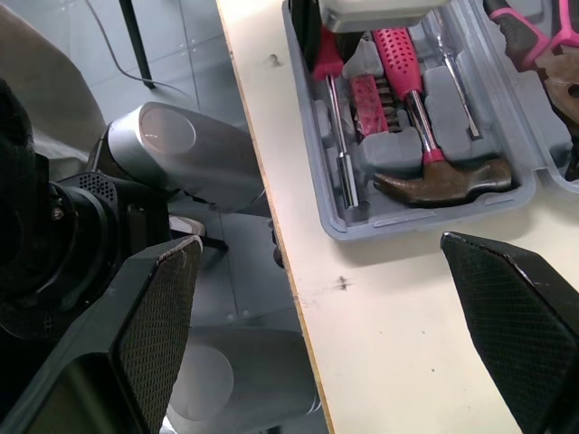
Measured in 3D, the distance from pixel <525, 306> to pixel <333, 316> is 151 millimetres.
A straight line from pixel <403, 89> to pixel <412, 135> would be 34 millimetres long.
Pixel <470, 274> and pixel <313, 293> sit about 137 millimetres from each other.
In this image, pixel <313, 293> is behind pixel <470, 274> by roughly 129 millimetres.
